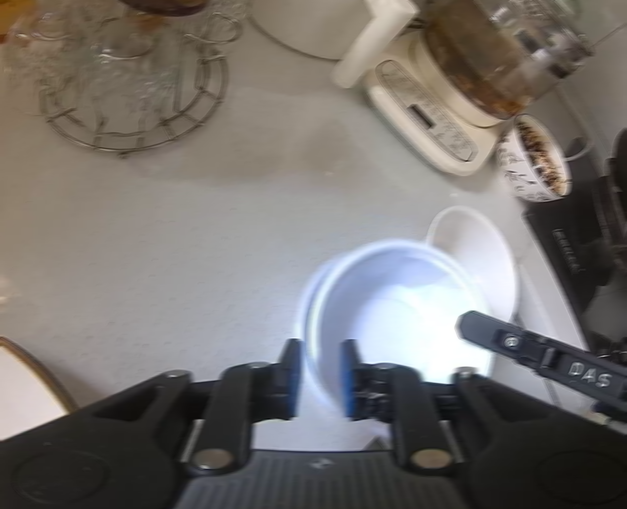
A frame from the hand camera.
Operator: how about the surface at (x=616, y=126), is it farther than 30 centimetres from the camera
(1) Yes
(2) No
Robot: (1)
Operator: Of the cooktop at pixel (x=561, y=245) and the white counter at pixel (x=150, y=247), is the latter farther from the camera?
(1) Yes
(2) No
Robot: (2)
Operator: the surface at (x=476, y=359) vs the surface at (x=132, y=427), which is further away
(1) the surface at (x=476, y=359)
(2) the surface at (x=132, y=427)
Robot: (1)
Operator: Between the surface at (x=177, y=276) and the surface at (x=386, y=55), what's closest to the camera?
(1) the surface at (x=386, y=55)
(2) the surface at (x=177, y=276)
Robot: (2)
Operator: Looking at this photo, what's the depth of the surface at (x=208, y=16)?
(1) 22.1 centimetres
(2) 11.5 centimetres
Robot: (1)
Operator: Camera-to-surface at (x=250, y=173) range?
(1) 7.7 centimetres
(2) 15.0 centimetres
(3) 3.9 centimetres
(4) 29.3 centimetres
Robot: (4)
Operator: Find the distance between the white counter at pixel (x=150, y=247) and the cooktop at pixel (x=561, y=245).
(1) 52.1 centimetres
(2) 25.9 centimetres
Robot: (1)
